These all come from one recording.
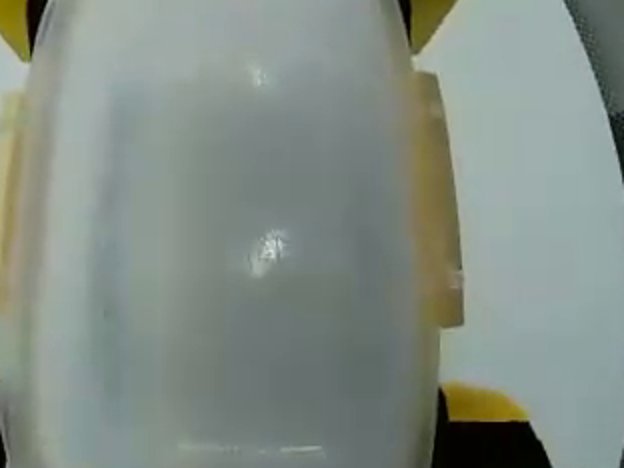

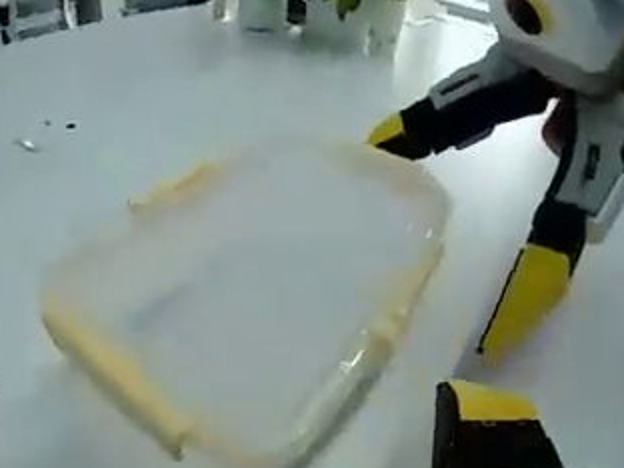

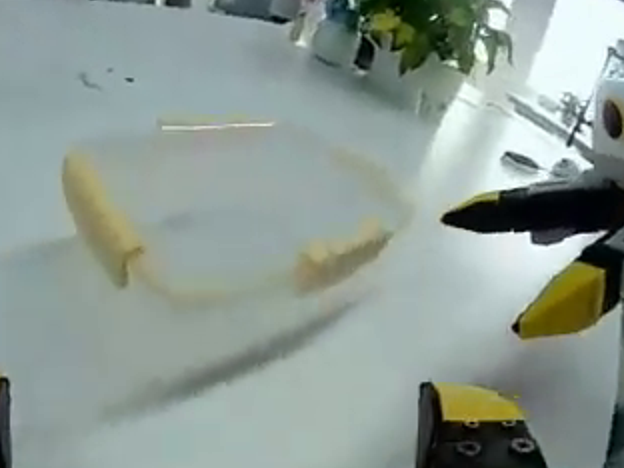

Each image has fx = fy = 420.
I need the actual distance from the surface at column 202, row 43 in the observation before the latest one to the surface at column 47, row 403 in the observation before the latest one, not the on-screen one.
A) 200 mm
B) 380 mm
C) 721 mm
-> C
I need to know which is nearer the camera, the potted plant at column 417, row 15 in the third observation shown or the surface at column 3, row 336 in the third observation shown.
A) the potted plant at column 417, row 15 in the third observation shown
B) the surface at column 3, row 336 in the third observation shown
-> B
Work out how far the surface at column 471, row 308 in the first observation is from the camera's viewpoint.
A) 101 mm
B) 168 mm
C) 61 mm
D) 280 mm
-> B
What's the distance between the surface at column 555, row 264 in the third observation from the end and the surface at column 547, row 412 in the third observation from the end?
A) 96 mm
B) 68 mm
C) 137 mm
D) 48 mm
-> B
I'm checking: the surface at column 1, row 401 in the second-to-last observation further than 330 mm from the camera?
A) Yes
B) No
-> B
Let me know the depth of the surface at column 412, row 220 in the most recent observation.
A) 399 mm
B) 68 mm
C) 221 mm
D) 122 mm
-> A
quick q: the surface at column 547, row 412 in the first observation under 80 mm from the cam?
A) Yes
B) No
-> B
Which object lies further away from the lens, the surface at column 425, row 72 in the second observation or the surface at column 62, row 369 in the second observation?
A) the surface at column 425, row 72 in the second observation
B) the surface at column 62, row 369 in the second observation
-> A
